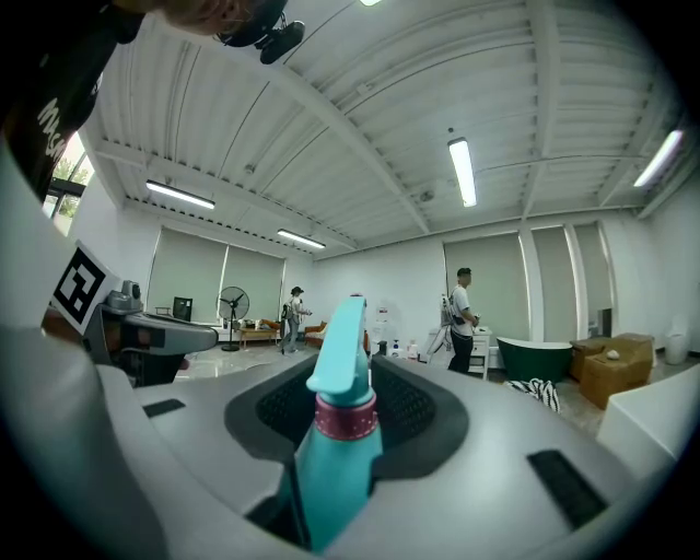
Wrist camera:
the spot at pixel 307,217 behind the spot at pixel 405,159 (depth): 1.46 metres.
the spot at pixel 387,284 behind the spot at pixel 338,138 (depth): 2.37 metres.
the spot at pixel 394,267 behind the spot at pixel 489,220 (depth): 1.40 metres.
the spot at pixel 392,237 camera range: 3.73 metres.
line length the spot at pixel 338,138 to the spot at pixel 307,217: 1.86 metres.
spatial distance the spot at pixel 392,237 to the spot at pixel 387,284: 1.11 metres.
